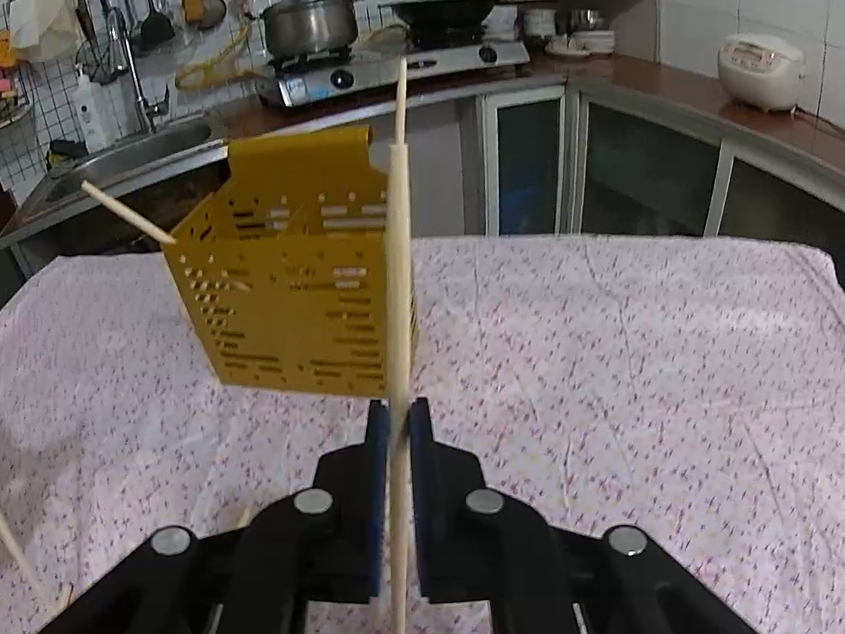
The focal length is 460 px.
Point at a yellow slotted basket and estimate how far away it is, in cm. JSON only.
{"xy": [279, 263], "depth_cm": 26.5}
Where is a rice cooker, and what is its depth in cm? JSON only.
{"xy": [763, 70], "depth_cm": 77.4}
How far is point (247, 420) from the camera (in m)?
0.313
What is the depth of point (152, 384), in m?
0.343
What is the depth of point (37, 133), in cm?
108.6
